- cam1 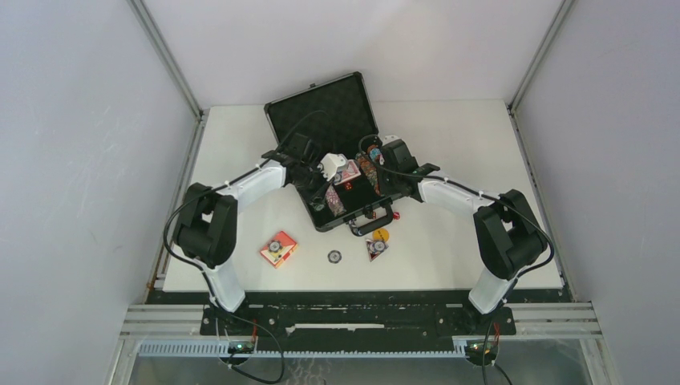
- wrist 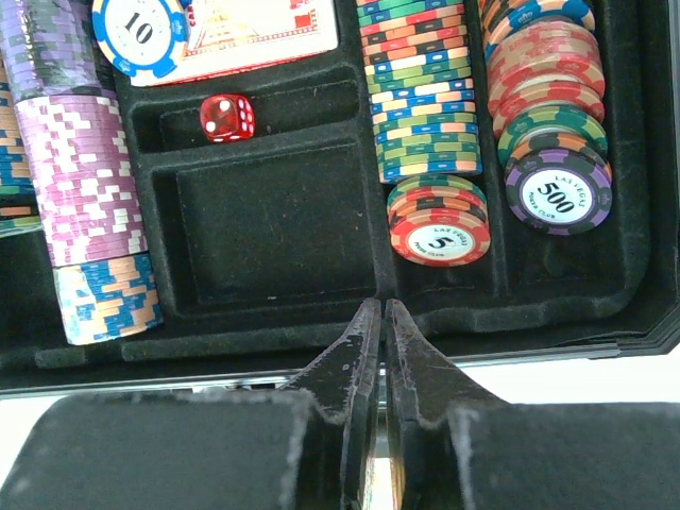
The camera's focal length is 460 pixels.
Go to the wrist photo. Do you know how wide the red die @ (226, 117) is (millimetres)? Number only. 22
